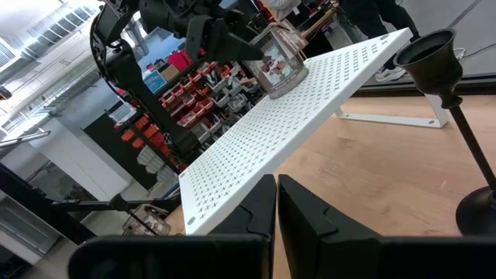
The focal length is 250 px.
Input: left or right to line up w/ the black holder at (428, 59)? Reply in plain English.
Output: Compared with the jaws, the black holder at (428, 59) is off to the right.
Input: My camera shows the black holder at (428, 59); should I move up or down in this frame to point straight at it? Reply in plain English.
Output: Going by the hand-eye camera, the hand must shift toward the black holder at (428, 59) up.
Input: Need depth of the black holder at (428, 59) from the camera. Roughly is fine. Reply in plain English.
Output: Looking through the camera, the black holder at (428, 59) is about 139 mm away.
